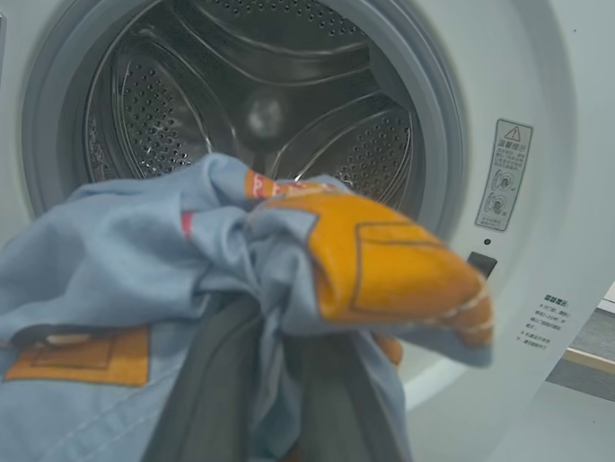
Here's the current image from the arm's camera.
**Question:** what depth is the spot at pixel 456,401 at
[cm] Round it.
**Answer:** It's roughly 40 centimetres from the lens.

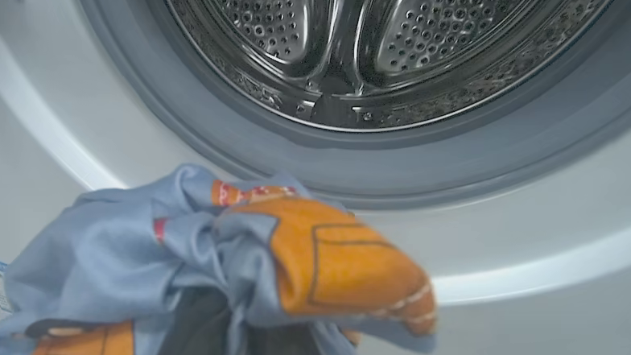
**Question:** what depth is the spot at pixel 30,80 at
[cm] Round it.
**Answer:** It's roughly 23 centimetres from the lens.

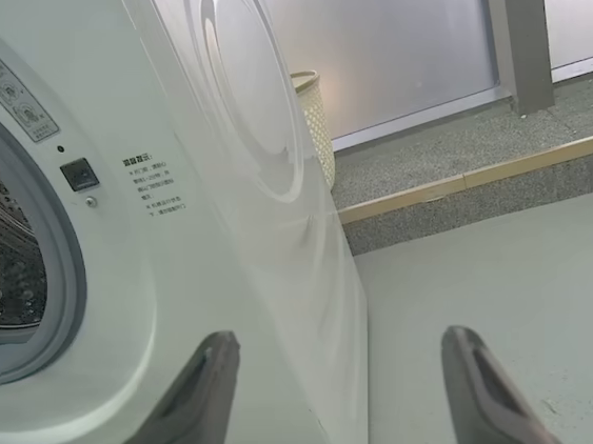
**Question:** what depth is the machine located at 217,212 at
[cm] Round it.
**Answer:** It's roughly 40 centimetres from the lens.

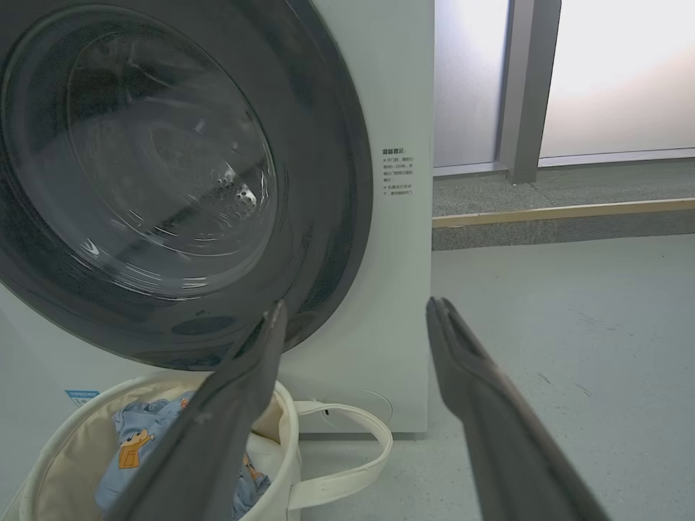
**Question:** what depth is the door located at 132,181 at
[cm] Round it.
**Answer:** It's roughly 43 centimetres from the lens.

